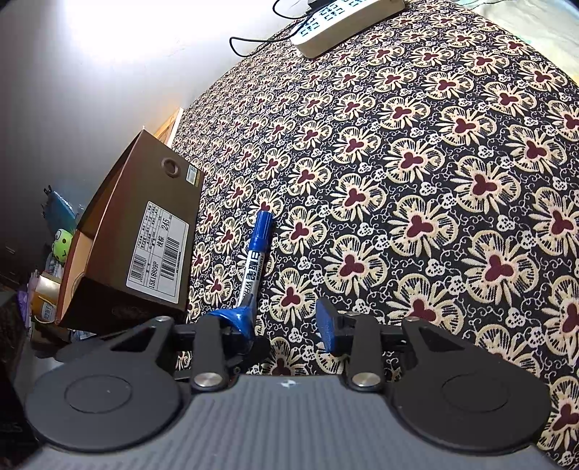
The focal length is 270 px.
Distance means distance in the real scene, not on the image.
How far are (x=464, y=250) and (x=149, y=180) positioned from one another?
30.3 centimetres

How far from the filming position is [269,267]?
0.21 meters

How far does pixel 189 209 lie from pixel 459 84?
31.4 centimetres

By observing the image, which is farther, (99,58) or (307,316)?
(99,58)

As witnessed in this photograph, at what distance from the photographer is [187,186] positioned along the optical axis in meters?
0.33

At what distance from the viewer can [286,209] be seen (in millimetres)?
226

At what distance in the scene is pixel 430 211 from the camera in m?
0.15

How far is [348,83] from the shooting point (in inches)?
9.52

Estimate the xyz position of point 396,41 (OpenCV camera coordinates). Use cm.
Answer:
(11.8, -21.4, 22.2)

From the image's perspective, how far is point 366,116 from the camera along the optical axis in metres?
0.21

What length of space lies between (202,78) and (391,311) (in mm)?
650

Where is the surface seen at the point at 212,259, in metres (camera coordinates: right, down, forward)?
(-0.077, 0.023, 0.265)

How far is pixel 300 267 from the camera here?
0.19 metres

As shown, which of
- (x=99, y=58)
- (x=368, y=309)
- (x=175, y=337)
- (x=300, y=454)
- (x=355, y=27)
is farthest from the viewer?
(x=99, y=58)

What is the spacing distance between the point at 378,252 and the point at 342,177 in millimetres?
71

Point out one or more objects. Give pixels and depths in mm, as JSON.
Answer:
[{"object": "flowered cloth", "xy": [434, 180], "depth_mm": 150}, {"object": "box", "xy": [144, 235], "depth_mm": 247}, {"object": "marker", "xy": [253, 260], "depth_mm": 208}, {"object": "green toy", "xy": [63, 244], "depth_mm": 756}]

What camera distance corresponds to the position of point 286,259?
205 millimetres

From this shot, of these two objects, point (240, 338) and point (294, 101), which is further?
point (294, 101)
